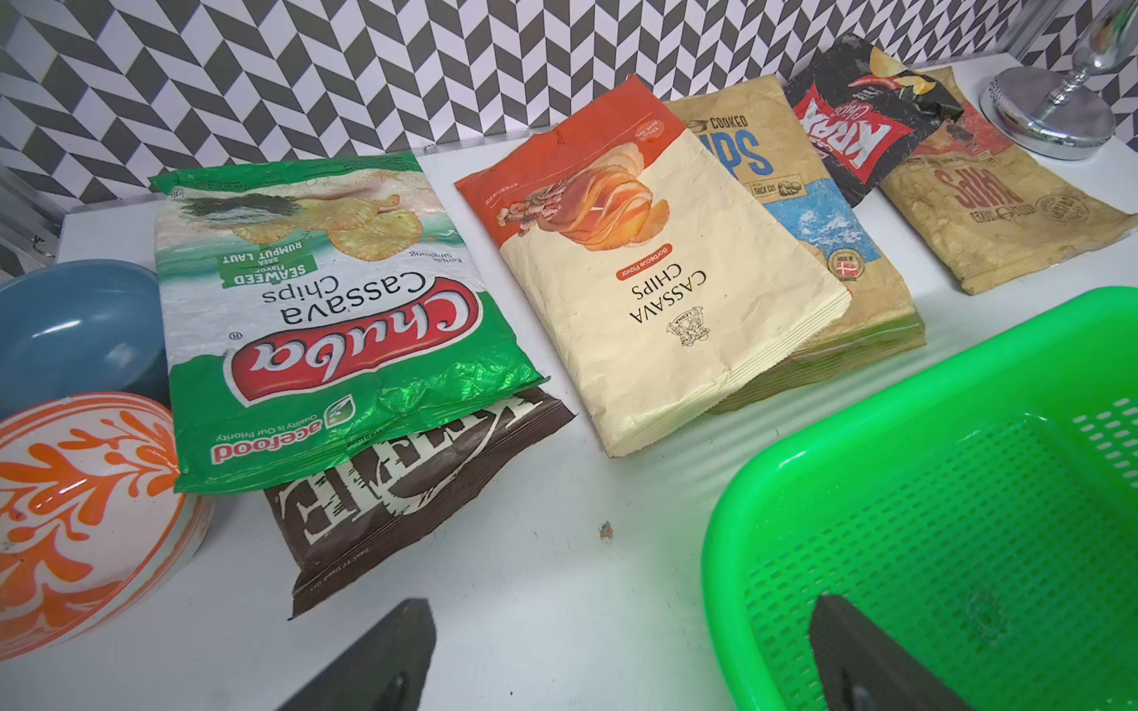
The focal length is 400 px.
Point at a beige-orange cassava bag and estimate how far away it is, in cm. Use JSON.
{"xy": [677, 292], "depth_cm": 30.9}
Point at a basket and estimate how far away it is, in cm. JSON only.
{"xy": [950, 505], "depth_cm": 28.6}
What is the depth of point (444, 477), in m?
0.244
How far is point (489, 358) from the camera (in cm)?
26.2
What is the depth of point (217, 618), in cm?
23.2
